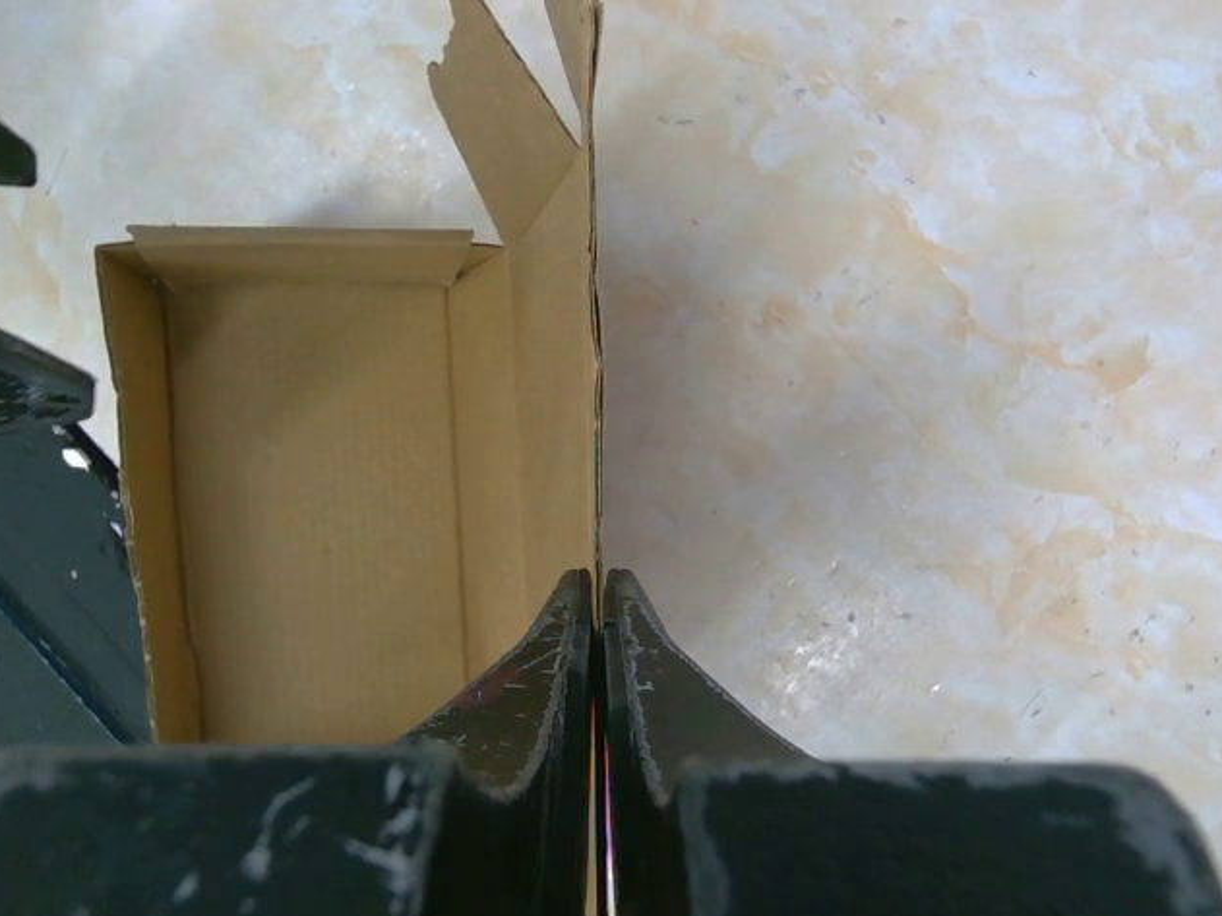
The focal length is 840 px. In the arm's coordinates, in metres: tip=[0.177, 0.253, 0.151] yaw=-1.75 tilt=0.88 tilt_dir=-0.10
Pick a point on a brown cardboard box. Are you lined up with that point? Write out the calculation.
Brown cardboard box: pixel (359, 368)
Going straight down, the gripper lands at: (644, 532)
Offset right in the image ≈ -0.093 m
Offset up in the image ≈ 0.054 m
Image right, in the arm's axes = (cos(yaw), sin(yaw)) = (cos(-1.75), sin(-1.75)) = (-0.178, -0.984)
Image up, in the arm's axes = (-sin(yaw), cos(yaw)) = (0.984, -0.178)
Move = offset right · image right + offset up · image up = -0.093 · (-0.178, -0.984) + 0.054 · (0.984, -0.178) = (0.070, 0.082) m
Target = tip + move = (0.177, 0.253) + (0.070, 0.082) = (0.247, 0.335) m
Distance to move = √(0.070² + 0.082²) = 0.108 m
Lined up (within 0.02 m)? 0.108 ≥ 0.02, so no
